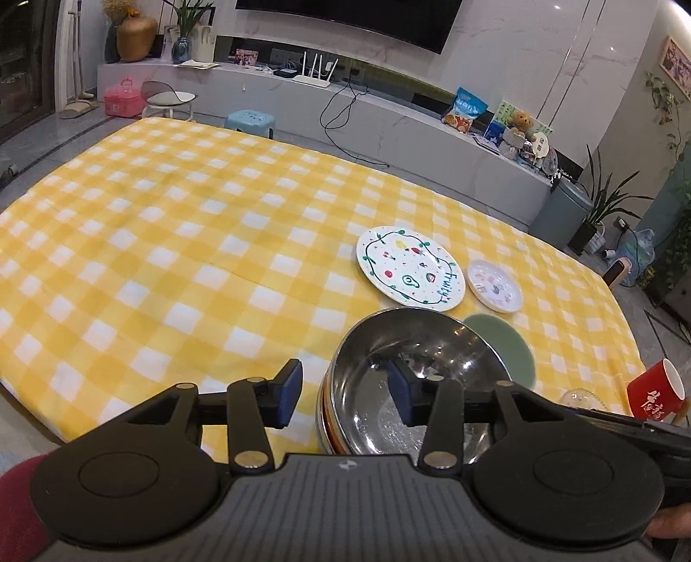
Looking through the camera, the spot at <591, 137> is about one hundred forty-nine centimetres away.
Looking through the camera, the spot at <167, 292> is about twenty-nine centimetres away.
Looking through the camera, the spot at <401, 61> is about one hundred fifty-one centimetres away.
